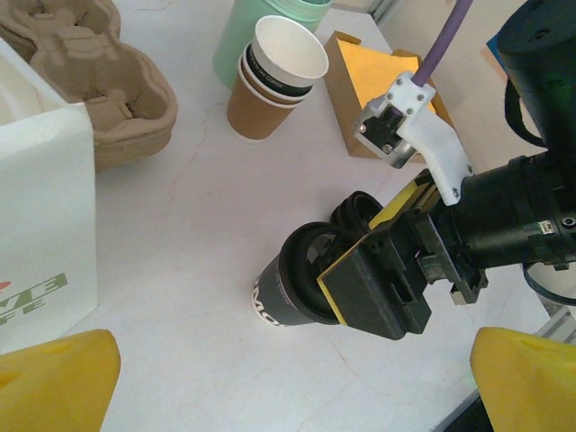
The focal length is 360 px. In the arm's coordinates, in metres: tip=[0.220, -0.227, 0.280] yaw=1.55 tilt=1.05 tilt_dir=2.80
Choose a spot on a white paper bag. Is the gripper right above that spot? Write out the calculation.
White paper bag: pixel (49, 290)
Where the gripper would land: (149, 395)
Gap right in the image ~ -0.078 m
Gap up in the image ~ 0.045 m
Image right, in the arm's axes = (cos(yaw), sin(yaw)) = (cos(1.55), sin(1.55)) = (0.021, 1.000)
Image up, in the arm's axes = (-sin(yaw), cos(yaw)) = (-1.000, 0.021)
Move = gap right * image right + gap up * image up = -0.078 * (0.021, 1.000) + 0.045 * (-1.000, 0.021) = (-0.047, -0.077) m
Target = tip + move = (0.220, -0.227) + (-0.047, -0.077) = (0.173, -0.304) m
Distance to move = sqrt((-0.047)**2 + (-0.077)**2) = 0.090 m
Lined up (within 0.02 m)? 0.090 >= 0.02, so no
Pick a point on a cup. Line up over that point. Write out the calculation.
Cup: pixel (289, 53)
Where the gripper would land: (149, 395)
Gap right in the image ~ 0.068 m
Gap up in the image ~ 0.325 m
Image right, in the arm's axes = (cos(yaw), sin(yaw)) = (cos(1.55), sin(1.55)) = (0.021, 1.000)
Image up, in the arm's axes = (-sin(yaw), cos(yaw)) = (-1.000, 0.021)
Move = gap right * image right + gap up * image up = 0.068 * (0.021, 1.000) + 0.325 * (-1.000, 0.021) = (-0.324, 0.075) m
Target = tip + move = (0.220, -0.227) + (-0.324, 0.075) = (-0.104, -0.152) m
Distance to move = sqrt((-0.324)**2 + 0.075**2) = 0.333 m
Lined up before moving (within 0.02 m)? 0.333 >= 0.02, so no
